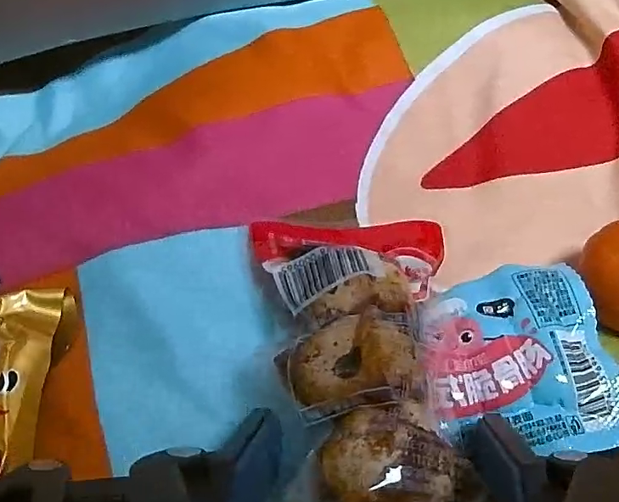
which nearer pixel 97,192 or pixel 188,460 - Pixel 188,460
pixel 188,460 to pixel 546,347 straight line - 11 cm
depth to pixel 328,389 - 14 cm
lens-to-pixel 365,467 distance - 12 cm
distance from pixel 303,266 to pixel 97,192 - 7 cm
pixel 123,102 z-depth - 24 cm
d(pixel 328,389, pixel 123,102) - 16 cm
